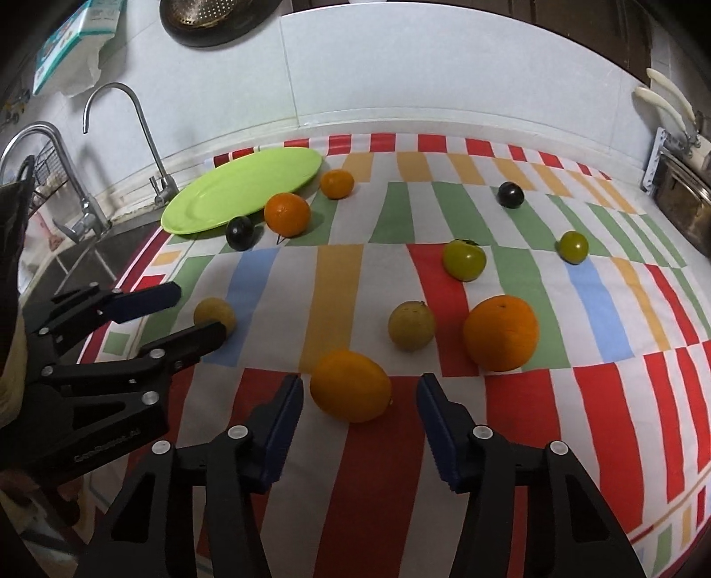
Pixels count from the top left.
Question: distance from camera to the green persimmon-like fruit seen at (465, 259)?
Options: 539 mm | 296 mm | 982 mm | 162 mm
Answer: 162 mm

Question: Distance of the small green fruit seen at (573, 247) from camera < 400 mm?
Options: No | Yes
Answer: Yes

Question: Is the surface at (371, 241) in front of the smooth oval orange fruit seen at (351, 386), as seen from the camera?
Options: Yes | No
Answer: No

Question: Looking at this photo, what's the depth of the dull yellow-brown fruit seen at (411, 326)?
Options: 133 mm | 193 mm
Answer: 133 mm

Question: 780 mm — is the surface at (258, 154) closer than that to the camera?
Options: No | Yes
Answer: Yes

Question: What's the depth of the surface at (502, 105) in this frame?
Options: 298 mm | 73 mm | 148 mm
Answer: 298 mm

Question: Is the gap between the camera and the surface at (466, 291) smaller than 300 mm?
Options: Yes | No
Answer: Yes

